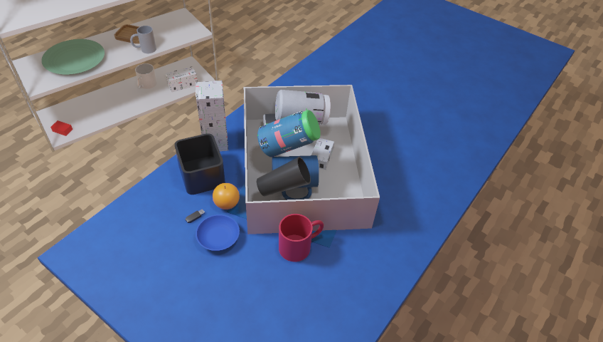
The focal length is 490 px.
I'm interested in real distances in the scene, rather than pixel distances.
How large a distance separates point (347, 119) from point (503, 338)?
959mm

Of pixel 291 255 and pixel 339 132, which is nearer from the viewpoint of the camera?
pixel 291 255

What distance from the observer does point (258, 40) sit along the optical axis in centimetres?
281.0

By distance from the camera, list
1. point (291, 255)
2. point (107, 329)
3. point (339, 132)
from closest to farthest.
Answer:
point (291, 255)
point (339, 132)
point (107, 329)

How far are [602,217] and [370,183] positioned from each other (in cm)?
143.8

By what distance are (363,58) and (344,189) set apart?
0.585 metres

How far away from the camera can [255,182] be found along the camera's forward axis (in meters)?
1.267

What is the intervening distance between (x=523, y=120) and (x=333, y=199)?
0.746m

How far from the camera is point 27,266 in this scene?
1793mm

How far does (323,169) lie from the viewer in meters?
1.309

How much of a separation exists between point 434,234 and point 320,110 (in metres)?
0.420

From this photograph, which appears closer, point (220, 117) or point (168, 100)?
point (220, 117)

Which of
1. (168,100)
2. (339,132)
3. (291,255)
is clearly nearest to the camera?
(291,255)

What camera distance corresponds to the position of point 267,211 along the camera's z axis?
1.105 metres

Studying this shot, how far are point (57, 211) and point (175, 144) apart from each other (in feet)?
3.306

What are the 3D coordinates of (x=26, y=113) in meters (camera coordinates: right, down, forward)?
(-1.304, -0.272, 2.325)

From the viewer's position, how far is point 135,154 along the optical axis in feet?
7.160

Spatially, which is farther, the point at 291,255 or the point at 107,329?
the point at 107,329

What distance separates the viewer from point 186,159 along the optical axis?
1.297 meters

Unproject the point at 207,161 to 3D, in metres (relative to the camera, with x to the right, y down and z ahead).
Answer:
(-0.250, -0.026, 1.308)

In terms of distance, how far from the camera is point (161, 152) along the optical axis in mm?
2198

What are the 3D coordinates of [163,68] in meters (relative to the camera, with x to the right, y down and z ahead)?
(-0.723, -0.540, 2.575)

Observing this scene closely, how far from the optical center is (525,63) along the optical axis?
1.680 meters
